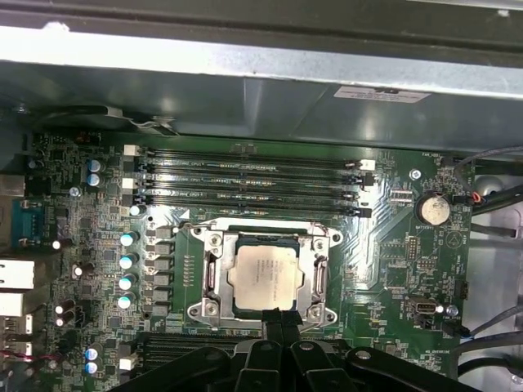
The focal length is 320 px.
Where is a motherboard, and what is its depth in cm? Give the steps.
Pixel: (169, 238)
Edge pixels: (14, 261), (466, 261)
Apparent size = 466 − 14 = 452 px
Physical size ≈ 29.6 cm
Depth = focal length × physical size / apparent size = 320 × 29.6 / 452 = 21.0 cm
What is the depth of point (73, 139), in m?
0.216
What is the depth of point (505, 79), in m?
0.072
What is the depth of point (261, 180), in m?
0.220
